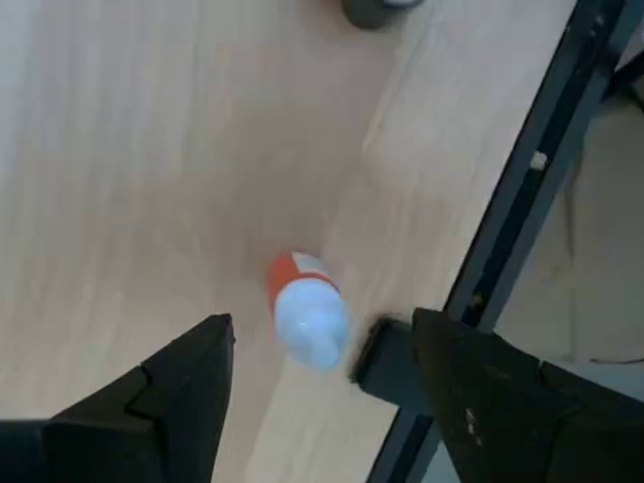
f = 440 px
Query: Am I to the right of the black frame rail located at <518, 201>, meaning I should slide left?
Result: No
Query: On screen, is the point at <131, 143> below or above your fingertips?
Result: Above
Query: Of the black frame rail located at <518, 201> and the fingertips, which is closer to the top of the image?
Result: The black frame rail located at <518, 201>
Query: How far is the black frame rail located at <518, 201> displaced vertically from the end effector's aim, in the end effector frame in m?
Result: Up: 0.022 metres
